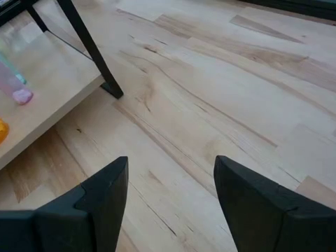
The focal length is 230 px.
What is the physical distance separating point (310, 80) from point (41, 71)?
32.4 centimetres

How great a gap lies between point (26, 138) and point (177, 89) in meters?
0.179

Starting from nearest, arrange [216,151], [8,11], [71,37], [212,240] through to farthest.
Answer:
[212,240] < [216,151] < [71,37] < [8,11]

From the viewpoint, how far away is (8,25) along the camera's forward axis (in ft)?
1.833

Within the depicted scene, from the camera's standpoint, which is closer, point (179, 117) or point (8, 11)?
point (179, 117)

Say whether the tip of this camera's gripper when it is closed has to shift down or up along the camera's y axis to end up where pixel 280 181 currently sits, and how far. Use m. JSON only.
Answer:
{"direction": "down", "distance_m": 0.026}

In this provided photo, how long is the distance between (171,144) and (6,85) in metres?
0.200

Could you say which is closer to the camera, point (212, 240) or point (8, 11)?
point (212, 240)

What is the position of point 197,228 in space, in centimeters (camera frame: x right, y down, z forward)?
(2.3, 8.3, 18.6)

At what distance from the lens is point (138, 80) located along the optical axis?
0.997 feet

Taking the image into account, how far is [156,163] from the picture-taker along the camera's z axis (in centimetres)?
22.7

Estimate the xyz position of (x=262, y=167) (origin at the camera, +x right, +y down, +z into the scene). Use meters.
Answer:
(0.080, 0.035, 0.203)

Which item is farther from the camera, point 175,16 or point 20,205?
point 175,16

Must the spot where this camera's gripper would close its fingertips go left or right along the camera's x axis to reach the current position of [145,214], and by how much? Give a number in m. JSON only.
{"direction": "left", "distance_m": 0.022}

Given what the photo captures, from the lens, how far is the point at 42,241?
0.038 meters

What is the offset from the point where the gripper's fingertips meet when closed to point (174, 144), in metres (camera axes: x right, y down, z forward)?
(0.005, 0.000, 0.125)

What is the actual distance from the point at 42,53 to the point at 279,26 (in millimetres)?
330

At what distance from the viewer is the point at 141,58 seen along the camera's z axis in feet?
1.079

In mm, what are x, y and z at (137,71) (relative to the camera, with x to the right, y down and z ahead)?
(-43, -75, 314)

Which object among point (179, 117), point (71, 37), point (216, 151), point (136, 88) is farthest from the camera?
point (71, 37)

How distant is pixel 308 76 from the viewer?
24.4 cm

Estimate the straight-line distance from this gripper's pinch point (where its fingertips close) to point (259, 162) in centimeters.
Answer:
12.4

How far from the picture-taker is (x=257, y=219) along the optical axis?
0.236 ft

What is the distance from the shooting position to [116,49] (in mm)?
358

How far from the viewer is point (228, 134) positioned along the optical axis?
228mm

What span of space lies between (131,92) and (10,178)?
18.2cm

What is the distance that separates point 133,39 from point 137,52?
0.039 metres
